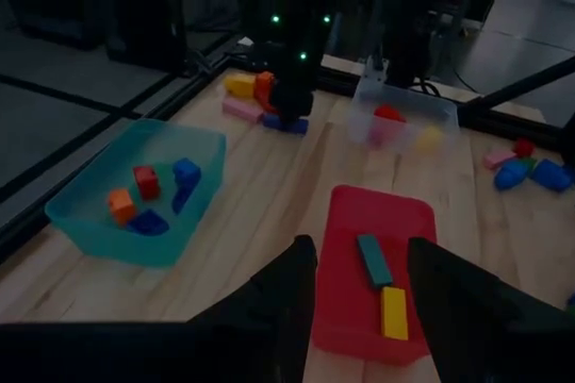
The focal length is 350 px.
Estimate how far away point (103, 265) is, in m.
0.37
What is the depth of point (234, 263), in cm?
40.0
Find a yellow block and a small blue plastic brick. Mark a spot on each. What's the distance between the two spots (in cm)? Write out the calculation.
Yellow block: pixel (240, 83), depth ≈ 65.0 cm
Small blue plastic brick: pixel (549, 175), depth ≈ 59.8 cm
Difference in the image plane ≈ 58.2 cm
Depth difference = 65.0 - 59.8 = 5.2 cm
Total distance = sqrt(difference in the image plane^2 + depth difference^2) = sqrt(58.2^2 + 5.2^2) = 58.4 cm
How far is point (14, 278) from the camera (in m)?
0.35
